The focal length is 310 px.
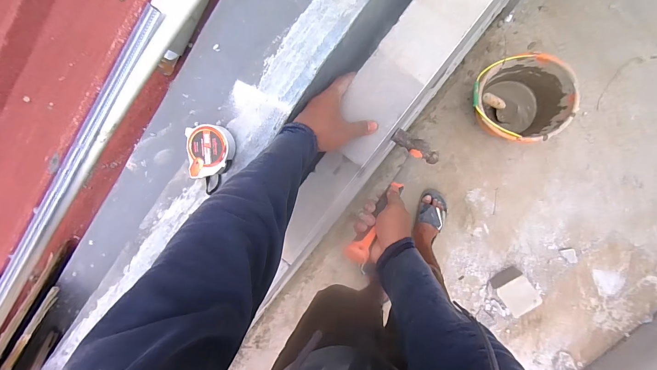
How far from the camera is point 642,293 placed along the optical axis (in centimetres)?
120.7

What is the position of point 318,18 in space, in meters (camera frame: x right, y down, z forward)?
(-0.014, -0.240, 0.446)

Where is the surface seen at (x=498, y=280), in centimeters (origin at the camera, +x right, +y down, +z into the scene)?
(70.4, 39.7, 127.8)

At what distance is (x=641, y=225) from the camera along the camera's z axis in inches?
47.22

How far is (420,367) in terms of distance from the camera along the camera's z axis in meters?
0.379

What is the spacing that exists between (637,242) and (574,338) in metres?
0.450

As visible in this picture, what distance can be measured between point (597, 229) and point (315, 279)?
45.76 inches

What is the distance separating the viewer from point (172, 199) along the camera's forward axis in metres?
0.495

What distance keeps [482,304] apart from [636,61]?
3.582 ft

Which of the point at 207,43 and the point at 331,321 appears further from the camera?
the point at 331,321

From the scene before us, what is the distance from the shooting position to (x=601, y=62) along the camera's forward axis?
1177 mm

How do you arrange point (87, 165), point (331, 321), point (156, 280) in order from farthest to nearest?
1. point (331, 321)
2. point (87, 165)
3. point (156, 280)

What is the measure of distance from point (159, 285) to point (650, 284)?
171.6cm

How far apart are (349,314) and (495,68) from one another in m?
0.931

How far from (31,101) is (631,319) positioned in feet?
6.753

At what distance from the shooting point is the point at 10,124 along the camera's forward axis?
72.6 cm

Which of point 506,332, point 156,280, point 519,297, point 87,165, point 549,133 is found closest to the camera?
point 156,280

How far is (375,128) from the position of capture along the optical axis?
19.34 inches

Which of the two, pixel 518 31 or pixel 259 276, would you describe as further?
pixel 518 31

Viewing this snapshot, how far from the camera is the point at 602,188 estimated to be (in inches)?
47.66

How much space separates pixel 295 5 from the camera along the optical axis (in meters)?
0.459

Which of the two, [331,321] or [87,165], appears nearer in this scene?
[87,165]

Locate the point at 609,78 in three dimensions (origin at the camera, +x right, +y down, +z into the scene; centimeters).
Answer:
(107.2, -40.6, 117.7)
